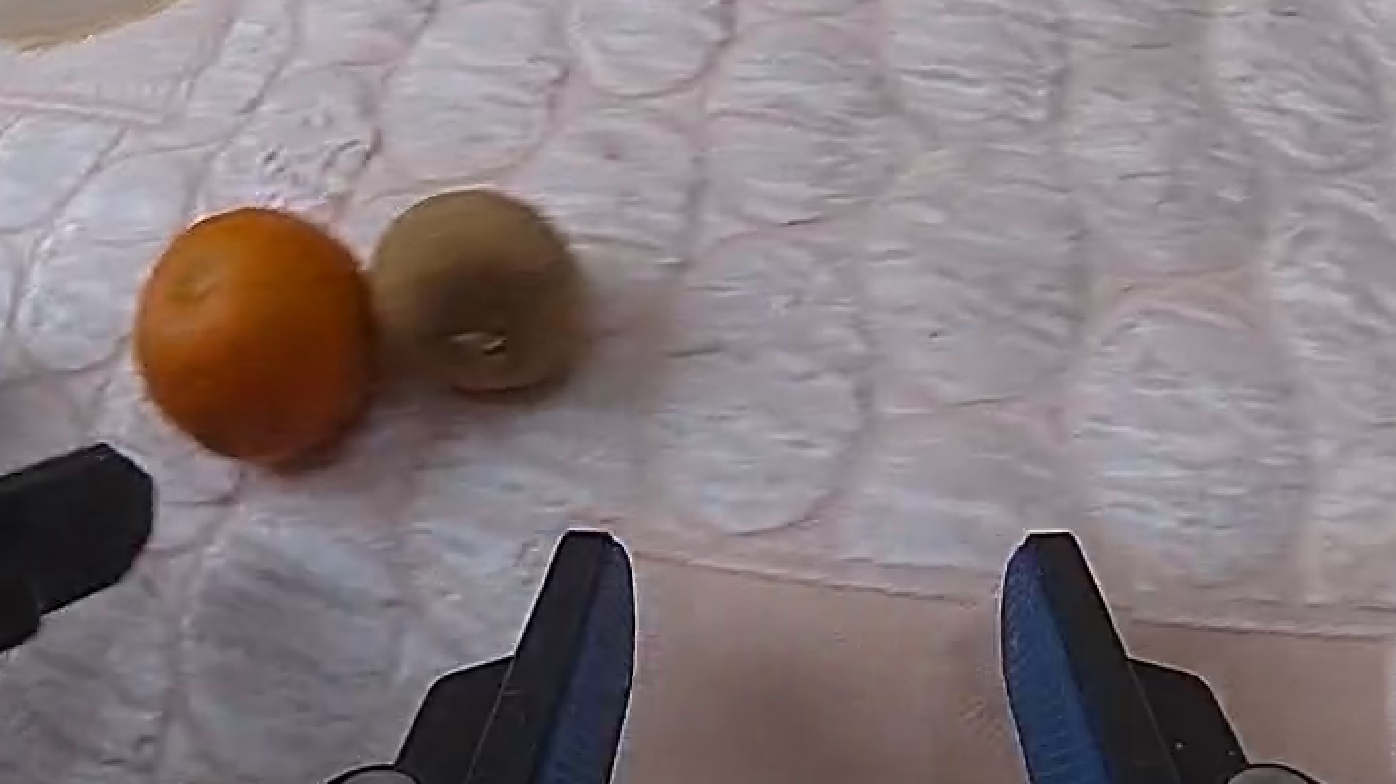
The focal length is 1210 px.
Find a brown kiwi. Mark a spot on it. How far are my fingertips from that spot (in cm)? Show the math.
Where the fingertips would meet: pixel (803, 598), depth: about 12.9 cm
Brown kiwi: pixel (478, 284), depth: about 14.7 cm
Forward = object depth - fingertip depth = 14.7 - 12.9 = 1.8 cm
Right of the fingertips: about -4.0 cm
Down from the fingertips: about -3.4 cm
Total distance = sqrt(forward^2 + right^2 + down^2) = sqrt(1.8^2 + (-4.0)^2 + (-3.4)^2) = 5.5 cm
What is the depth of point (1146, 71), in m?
0.191
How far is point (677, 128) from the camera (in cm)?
19.0
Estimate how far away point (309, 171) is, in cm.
18.8
